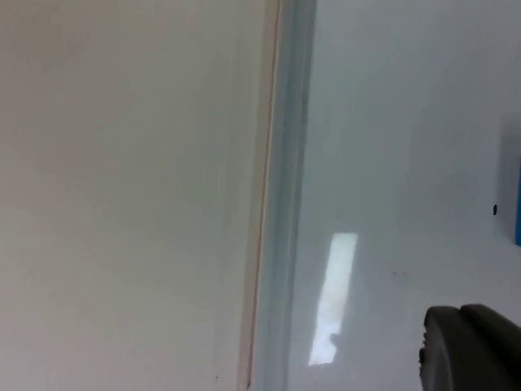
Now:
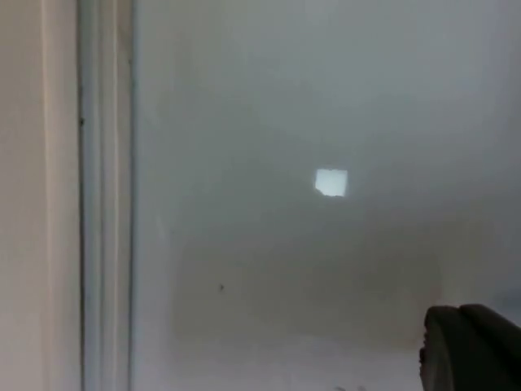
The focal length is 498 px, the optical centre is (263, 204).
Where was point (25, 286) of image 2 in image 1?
[252, 204]
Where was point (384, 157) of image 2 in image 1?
[415, 150]
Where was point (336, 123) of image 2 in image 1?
[391, 133]
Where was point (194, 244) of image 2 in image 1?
[326, 189]
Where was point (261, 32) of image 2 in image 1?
[357, 91]
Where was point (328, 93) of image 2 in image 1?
[387, 119]
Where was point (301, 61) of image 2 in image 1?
[374, 104]
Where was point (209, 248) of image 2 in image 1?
[333, 191]
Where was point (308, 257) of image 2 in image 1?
[379, 199]
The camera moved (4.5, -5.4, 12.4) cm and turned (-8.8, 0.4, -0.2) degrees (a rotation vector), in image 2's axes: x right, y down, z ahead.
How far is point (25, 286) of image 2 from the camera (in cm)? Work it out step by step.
Match in image 1: (252, 204)
Lens distortion: small
Corrected for the turn = (252, 204) rotated by (8.8, -0.4, 0.2) degrees = (248, 127)
Parallax in x = 248 - 25 = 223 px
Pixels from centre = 248 - 263 = -15 px
Depth = (focal length · move right - pixels from centre · move ahead) / parallax = (498 · 4.5 - (-15) · 12.4) / 223 = (2241 - (-186)) / 223 = 2427 / 223 = 10.9 cm
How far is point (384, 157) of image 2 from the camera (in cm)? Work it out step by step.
Match in image 1: (415, 150)
Lens distortion: small
Corrected for the turn = (415, 150) rotated by (8.8, -0.4, 0.2) degrees = (416, 71)
Parallax in y = 71 - 157 = -86 px
Pixels from centre = 71 - 204 = -133 px
Depth = (focal length · move down - pixels from centre · move ahead) / parallax = (498 · (-5.4) - (-133) · 12.4) / (-86) = (-2689.2 - (-1649.2)) / (-86) = -1040 / (-86) = 12.1 cm
